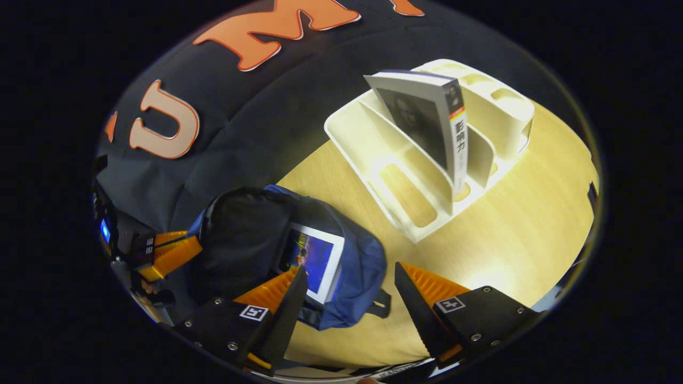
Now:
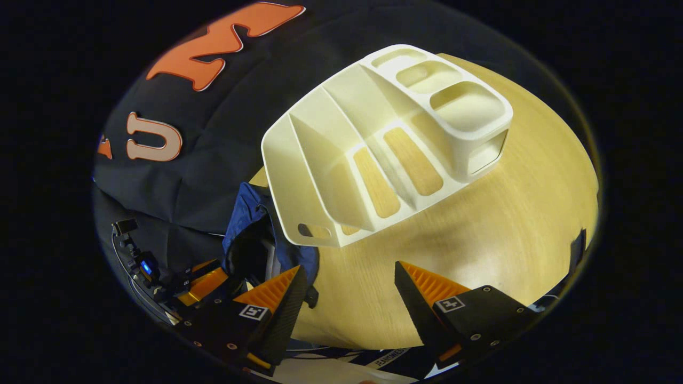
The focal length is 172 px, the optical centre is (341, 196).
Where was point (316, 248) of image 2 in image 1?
[386, 251]
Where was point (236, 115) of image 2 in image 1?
[269, 111]
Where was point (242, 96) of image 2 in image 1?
[282, 90]
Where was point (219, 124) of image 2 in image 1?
[246, 118]
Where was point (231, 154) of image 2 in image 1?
[251, 159]
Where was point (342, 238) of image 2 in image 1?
[418, 231]
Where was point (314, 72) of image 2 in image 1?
[355, 78]
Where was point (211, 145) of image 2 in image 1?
[229, 145]
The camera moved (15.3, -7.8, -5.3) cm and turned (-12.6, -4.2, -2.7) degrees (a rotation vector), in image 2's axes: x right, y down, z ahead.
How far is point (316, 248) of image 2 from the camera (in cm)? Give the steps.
Same point in image 1: (386, 251)
Lens distortion: too large to triangulate
Depth ≈ 35.4 cm
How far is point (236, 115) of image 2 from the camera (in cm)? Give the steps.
Same point in image 1: (269, 111)
Lens distortion: too large to triangulate
Depth ≈ 37.9 cm
